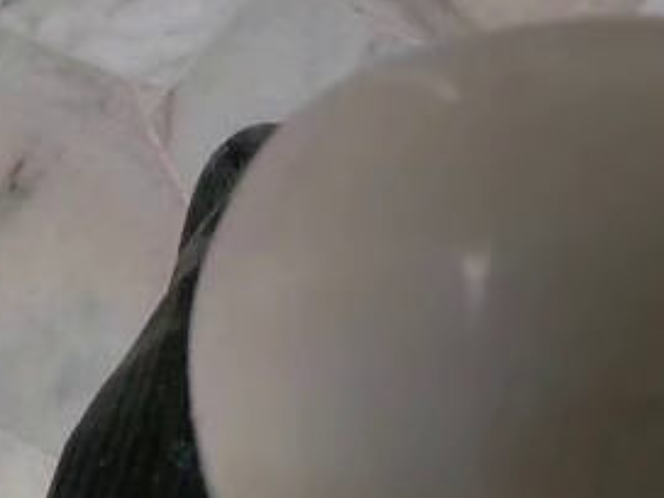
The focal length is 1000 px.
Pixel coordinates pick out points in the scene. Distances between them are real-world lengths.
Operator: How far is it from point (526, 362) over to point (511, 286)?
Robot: 0.6 cm
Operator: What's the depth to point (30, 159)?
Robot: 87.6 cm
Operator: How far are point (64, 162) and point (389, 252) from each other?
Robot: 83.7 cm
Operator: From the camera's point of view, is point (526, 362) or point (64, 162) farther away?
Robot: point (64, 162)
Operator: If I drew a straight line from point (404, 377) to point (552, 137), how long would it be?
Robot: 2.3 cm
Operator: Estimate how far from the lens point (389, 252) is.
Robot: 7.6 cm
